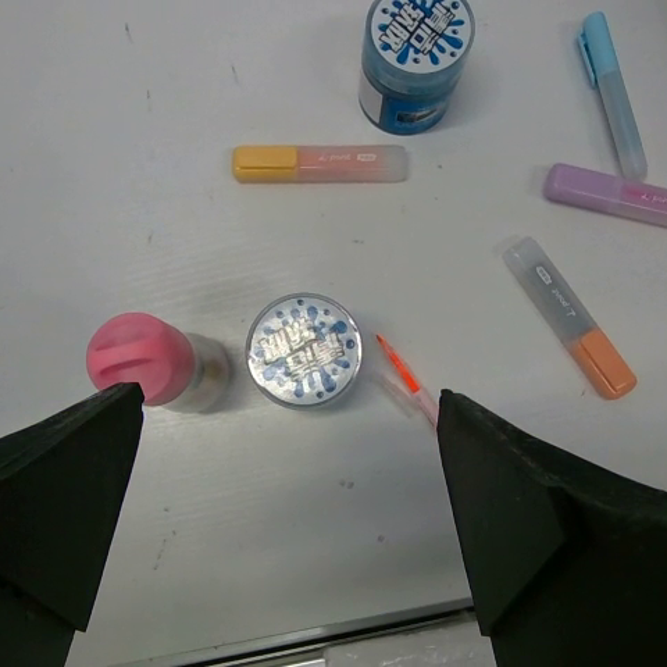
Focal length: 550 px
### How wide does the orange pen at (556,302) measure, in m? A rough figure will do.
0.02

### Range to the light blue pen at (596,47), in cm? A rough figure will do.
36

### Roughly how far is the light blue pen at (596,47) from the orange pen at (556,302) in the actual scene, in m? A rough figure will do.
0.18

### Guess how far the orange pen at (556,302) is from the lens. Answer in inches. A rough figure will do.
14

